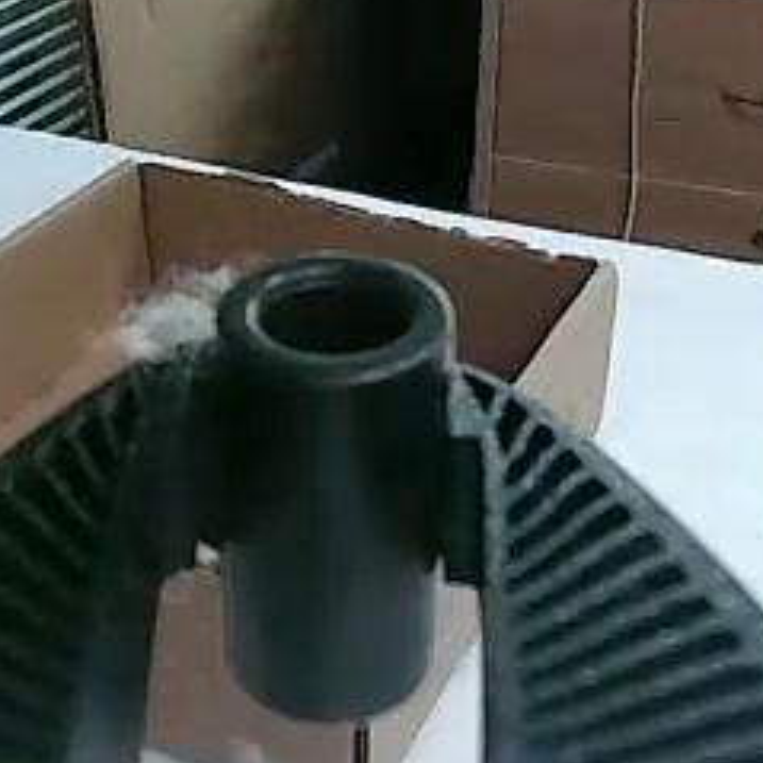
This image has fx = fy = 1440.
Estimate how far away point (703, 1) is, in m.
1.647
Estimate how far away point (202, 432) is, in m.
0.127
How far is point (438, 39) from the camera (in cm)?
232.7
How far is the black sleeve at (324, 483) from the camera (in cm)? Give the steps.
Real size ≈ 4.4 cm
Edge pixels: (309, 719), (340, 257)
Size in pixels = √((340 − 309)² + (719 − 257)²) = 463 px
Depth = focal length × real size / size in pixels = 1440 × 4.4 / 463 = 13.7 cm
